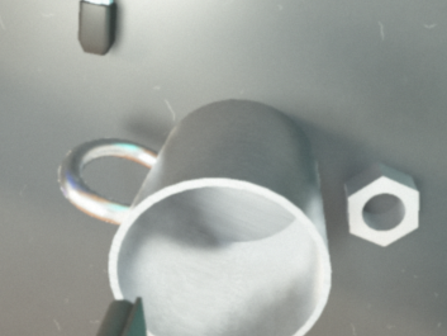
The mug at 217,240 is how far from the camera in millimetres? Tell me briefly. Close to 338 millimetres.
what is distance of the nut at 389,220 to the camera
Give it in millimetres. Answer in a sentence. That's 317 millimetres.
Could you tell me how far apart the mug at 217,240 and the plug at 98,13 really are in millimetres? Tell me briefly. ~142 millimetres
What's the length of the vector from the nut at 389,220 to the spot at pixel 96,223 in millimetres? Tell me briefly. Straight line: 175 millimetres.
